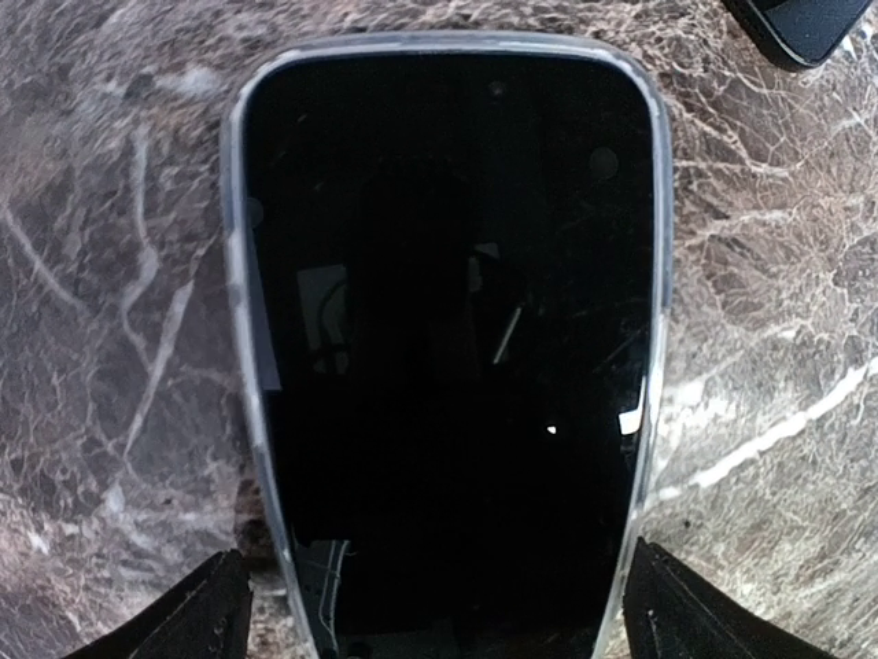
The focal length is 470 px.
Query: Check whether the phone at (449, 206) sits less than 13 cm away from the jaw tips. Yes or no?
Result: Yes
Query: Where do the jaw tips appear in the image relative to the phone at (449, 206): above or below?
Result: Below
